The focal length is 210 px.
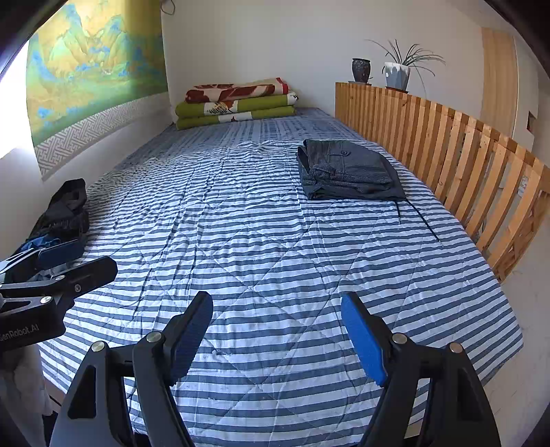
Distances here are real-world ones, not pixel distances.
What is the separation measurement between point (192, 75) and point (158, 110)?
1.352ft

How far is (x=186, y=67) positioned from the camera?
3.881 feet

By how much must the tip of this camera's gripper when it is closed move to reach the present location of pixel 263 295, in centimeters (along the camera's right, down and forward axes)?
(-1.8, 4.2, 16.6)

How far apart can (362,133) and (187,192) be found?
85.6 centimetres

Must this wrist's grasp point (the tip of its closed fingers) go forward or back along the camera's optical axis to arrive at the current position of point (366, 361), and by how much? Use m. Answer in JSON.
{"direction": "back", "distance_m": 0.052}

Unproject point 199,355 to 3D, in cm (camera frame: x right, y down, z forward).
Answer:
(-9.6, 14.6, 23.1)

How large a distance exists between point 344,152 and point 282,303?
440 millimetres

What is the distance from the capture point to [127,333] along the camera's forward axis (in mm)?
246

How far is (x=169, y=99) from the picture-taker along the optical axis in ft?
4.42

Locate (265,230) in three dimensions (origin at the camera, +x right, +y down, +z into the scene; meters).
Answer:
(-0.019, -0.016, 0.392)

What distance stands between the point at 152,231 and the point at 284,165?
1.299 feet

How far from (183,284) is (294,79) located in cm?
171.3

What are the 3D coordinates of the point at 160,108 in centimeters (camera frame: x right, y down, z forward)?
(-87.8, -100.0, 123.9)

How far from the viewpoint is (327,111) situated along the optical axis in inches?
59.67

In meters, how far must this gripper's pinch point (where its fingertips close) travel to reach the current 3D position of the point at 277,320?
0.15

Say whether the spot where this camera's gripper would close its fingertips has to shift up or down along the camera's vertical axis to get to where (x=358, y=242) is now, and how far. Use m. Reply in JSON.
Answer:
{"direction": "up", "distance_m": 0.031}

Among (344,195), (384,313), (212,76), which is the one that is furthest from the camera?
(212,76)

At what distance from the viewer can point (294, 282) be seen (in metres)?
0.31

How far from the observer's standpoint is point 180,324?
0.266 feet

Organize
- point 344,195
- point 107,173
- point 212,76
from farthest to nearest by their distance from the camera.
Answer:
1. point 212,76
2. point 107,173
3. point 344,195

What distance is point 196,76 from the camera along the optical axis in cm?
125.8

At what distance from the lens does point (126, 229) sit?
0.43 m

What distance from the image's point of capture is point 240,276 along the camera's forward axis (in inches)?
12.64

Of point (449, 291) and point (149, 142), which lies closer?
point (449, 291)

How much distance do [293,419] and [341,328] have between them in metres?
0.13

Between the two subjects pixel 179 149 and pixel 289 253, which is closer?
pixel 289 253

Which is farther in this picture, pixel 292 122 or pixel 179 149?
pixel 292 122
